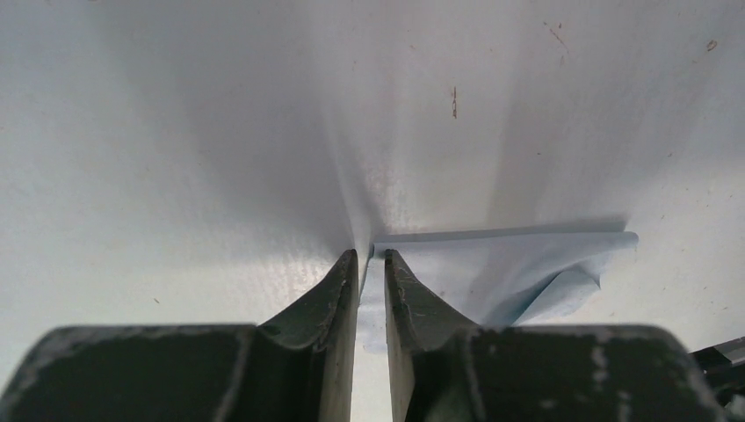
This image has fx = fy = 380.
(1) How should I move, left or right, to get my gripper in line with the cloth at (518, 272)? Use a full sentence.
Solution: The cloth at (518, 272) is positioned to the gripper's right.
